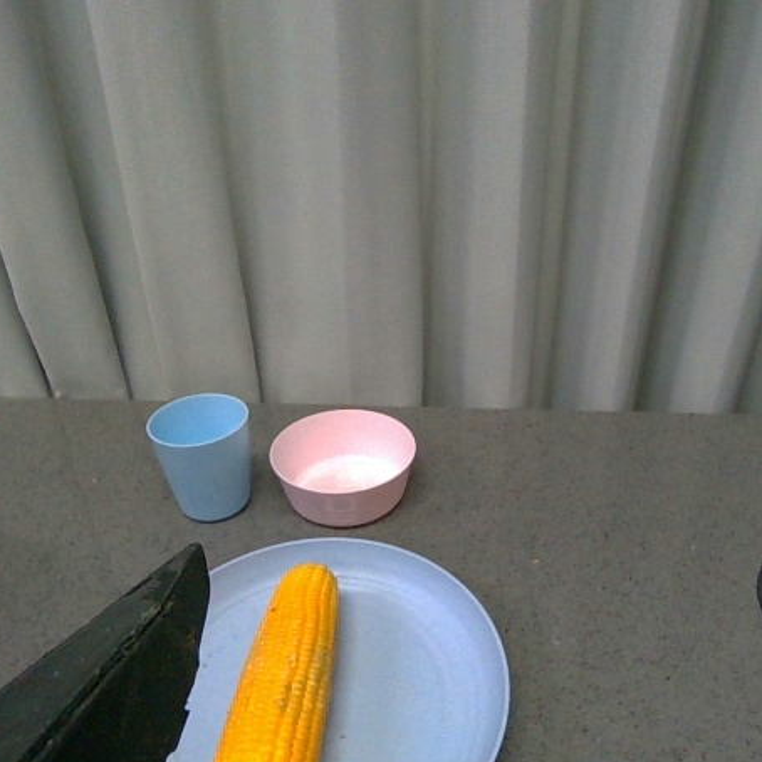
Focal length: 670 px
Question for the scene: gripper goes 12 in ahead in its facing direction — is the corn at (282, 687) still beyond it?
No.
